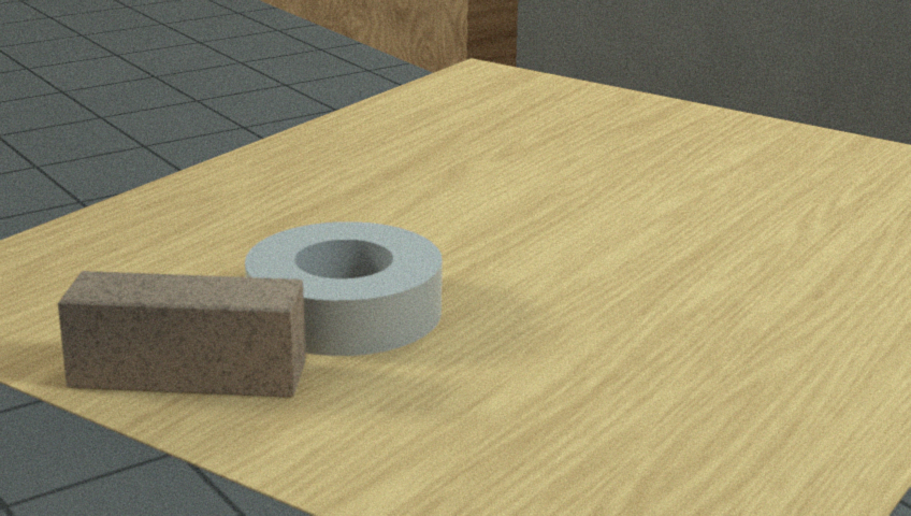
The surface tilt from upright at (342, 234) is 88 deg.
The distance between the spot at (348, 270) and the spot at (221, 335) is 81 millimeters.
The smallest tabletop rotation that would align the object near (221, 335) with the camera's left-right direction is 4 deg.
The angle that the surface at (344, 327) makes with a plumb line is 0 deg.
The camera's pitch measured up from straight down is 67 deg.
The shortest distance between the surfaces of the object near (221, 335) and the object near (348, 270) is 7 millimeters.
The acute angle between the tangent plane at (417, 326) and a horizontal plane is 90 deg.
